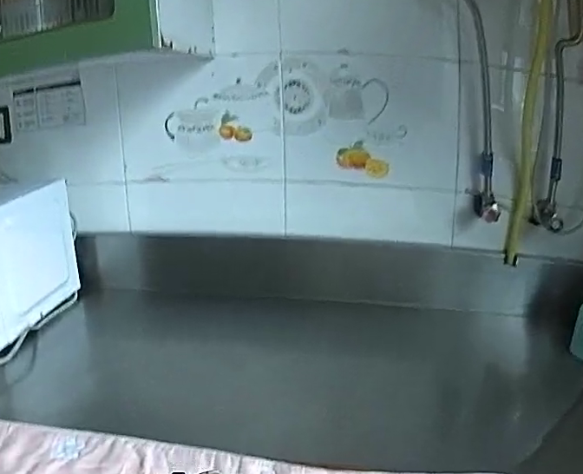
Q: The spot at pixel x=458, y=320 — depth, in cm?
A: 98.5 centimeters
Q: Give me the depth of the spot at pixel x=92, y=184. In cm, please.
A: 108.3 centimeters
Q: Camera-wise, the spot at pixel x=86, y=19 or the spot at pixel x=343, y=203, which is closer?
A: the spot at pixel x=86, y=19
